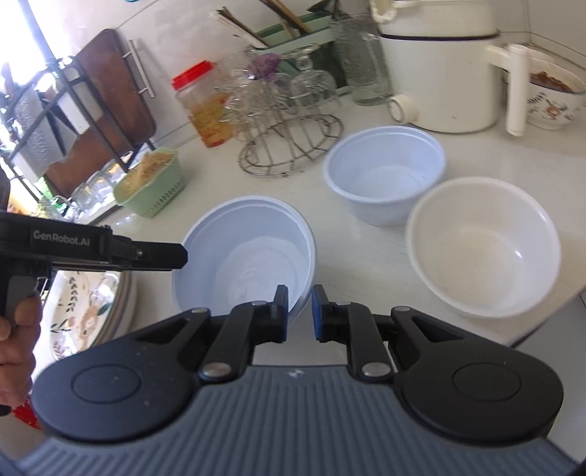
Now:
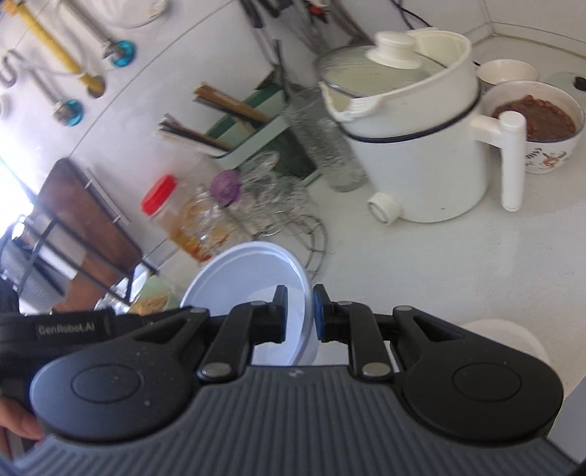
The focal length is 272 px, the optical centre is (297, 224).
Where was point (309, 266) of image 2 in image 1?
[322, 145]
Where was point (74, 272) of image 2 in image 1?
[87, 125]
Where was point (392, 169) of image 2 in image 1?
[417, 67]
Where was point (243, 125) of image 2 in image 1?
[289, 31]
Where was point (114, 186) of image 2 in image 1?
[150, 63]
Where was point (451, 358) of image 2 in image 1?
on the gripper
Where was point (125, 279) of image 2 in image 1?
[131, 152]
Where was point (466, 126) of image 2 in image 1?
[483, 48]
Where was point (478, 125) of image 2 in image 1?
[492, 50]
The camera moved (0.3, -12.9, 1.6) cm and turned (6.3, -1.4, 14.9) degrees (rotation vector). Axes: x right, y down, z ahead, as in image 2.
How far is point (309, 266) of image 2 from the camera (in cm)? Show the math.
Same point in image 1: (322, 145)
Lens distortion: small
Corrected for the turn = (322, 145) rotated by (-6.3, 1.4, -14.9) degrees = (311, 172)
Parallax in y = 172 - 266 = -94 px
Pixels from centre = 172 - 224 = -52 px
Depth = (focal length · move down - pixels from centre · move ahead) / parallax = (272 · (-12.9) - (-52) · 1.6) / (-94) = (-3508.8 - (-83.2)) / (-94) = -3425.6 / (-94) = 36.4 cm
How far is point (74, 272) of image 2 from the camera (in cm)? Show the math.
Same point in image 1: (87, 125)
Lens distortion: too large to triangulate
Depth ≈ 39.0 cm
